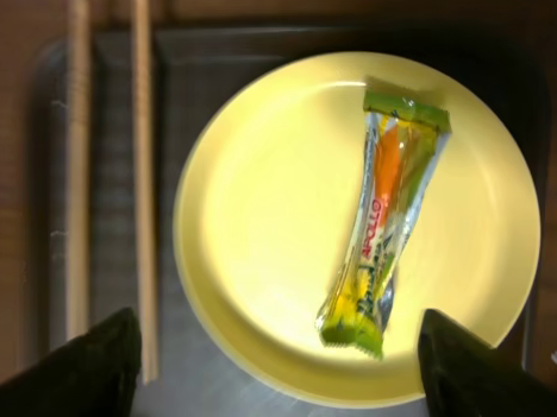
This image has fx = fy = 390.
Comparing the plate at (267, 198) with the tray at (211, 59), which one lies closer to the fingertips of the gripper? -> The plate
When the tray at (211, 59) is moved to the snack wrapper, does it go right or left in the photo? -> Right
Picture-wise, does getting the snack wrapper to the tray at (211, 59) require moving it down or up? -> Up
